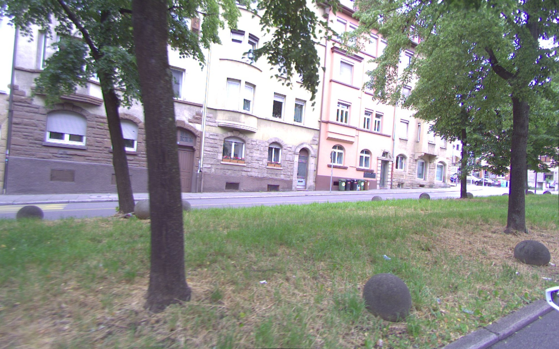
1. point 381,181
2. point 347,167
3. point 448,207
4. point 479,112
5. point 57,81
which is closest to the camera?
point 57,81

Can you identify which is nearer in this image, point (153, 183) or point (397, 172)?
point (153, 183)

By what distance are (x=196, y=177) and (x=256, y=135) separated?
5008 millimetres

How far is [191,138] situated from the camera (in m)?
17.6

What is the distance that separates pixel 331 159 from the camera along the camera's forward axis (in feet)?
79.2

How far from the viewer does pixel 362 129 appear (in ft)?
82.1

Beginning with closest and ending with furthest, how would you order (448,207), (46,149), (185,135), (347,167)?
(448,207) < (46,149) < (185,135) < (347,167)

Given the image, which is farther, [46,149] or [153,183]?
[46,149]

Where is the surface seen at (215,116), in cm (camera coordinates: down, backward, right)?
(-363, -1812, -422)

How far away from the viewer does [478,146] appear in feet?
42.4

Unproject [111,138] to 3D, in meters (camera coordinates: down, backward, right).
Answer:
(-0.87, -6.73, -3.98)

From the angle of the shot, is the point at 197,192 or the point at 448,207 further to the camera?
the point at 197,192

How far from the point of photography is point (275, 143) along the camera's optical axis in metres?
20.8

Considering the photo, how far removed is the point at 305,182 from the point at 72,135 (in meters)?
14.9

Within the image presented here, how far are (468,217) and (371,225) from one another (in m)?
3.36

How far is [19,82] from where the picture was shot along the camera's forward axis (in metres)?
13.4

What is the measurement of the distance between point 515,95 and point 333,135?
17137 mm

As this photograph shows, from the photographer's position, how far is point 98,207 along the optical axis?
9.87m

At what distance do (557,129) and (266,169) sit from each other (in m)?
22.4

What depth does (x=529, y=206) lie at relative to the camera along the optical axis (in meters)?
10.6

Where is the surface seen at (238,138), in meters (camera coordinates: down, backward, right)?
(-2.48, -19.28, -2.90)

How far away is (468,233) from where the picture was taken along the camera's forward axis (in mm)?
6244

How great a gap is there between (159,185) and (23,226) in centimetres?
399
